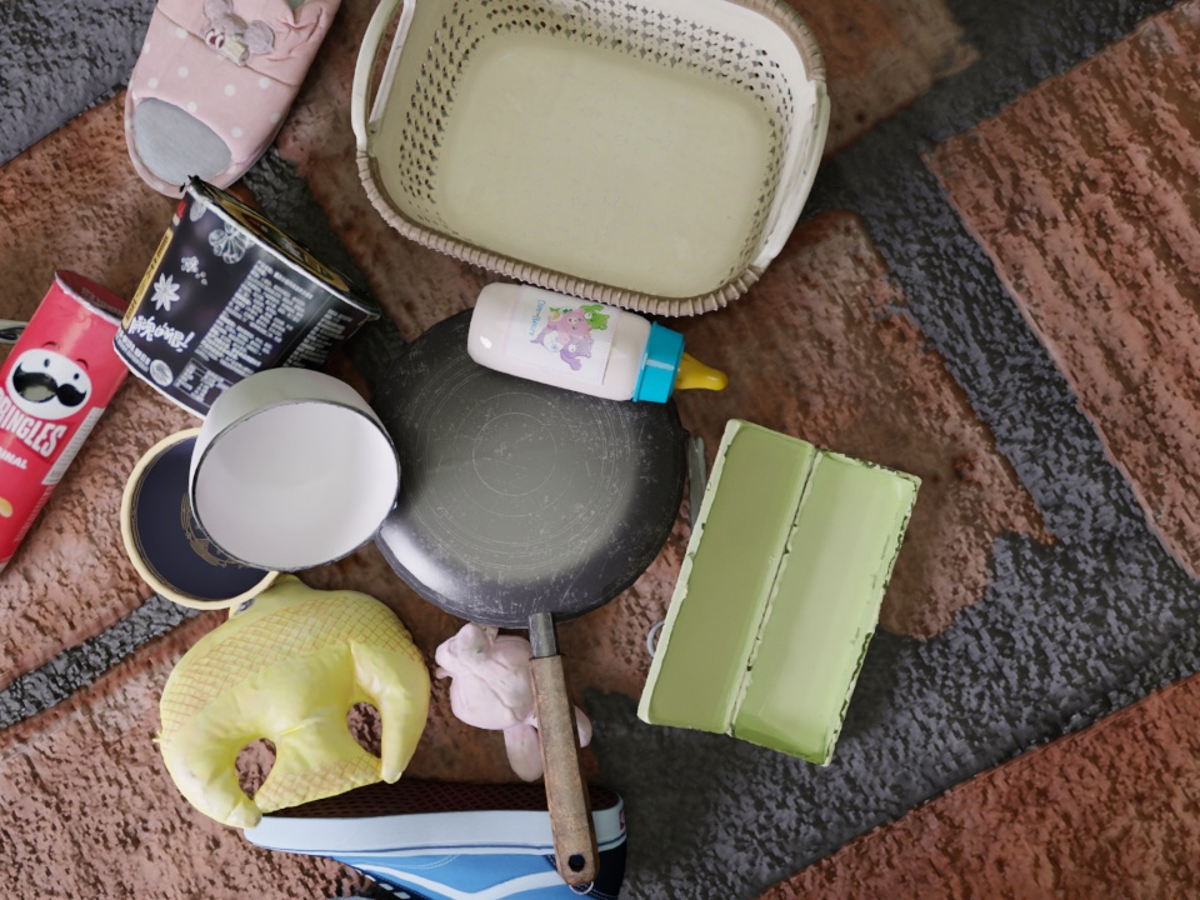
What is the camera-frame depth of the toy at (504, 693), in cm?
72.0
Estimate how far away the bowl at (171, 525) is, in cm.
73.4
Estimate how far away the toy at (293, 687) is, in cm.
71.5
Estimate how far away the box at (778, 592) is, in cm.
68.9
